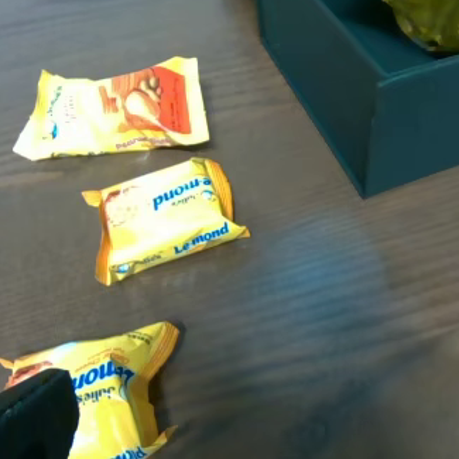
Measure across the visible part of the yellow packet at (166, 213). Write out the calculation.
True span ≈ 7.2 cm
Edge pixels: (101, 236), (231, 191)
Span in pixels = sqrt((231 - 101)^2 + (236 - 191)^2) = 138 px
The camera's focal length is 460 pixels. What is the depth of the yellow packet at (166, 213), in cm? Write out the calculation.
Distance = focal length * true span / span in pixels = 460 * 7.2 / 138 = 24.0 cm
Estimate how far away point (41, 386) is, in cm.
8.6
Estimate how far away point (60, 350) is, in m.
0.20
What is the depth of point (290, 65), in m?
0.31
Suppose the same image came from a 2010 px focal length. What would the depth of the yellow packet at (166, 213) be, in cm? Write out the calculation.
Distance = focal length * true span / span in pixels = 2010 * 7.2 / 138 = 104.9 cm
